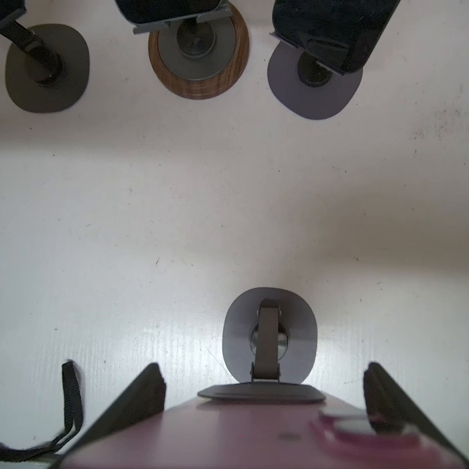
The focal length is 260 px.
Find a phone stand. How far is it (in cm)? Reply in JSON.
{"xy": [199, 46], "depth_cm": 23.8}
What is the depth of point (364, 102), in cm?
24.5
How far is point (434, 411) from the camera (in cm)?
22.2
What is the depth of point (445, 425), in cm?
22.1
